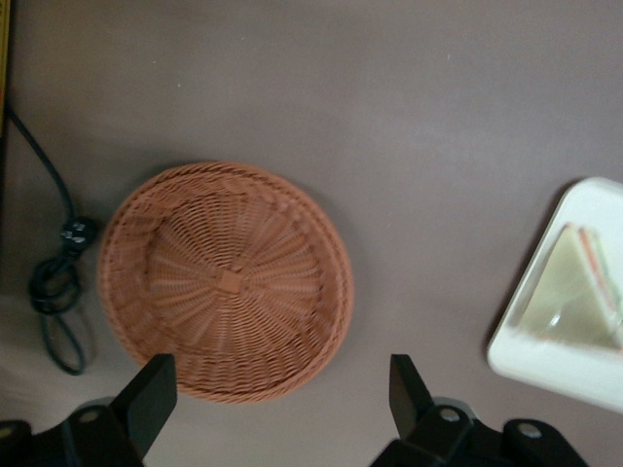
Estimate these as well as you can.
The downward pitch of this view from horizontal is 76°.
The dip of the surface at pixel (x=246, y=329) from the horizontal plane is 4°.
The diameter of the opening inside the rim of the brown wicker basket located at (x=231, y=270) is 27.3 centimeters.
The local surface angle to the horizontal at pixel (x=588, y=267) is 3°.
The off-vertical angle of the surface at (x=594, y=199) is 89°.
